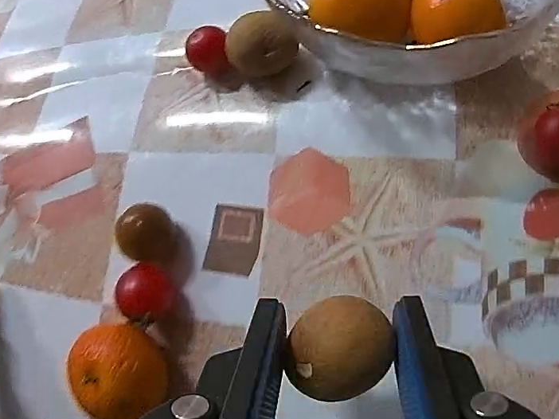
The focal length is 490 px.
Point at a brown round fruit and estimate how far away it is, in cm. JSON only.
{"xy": [341, 342], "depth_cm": 10.3}
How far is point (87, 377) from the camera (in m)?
0.134
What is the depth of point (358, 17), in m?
0.160
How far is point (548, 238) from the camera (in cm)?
15.3
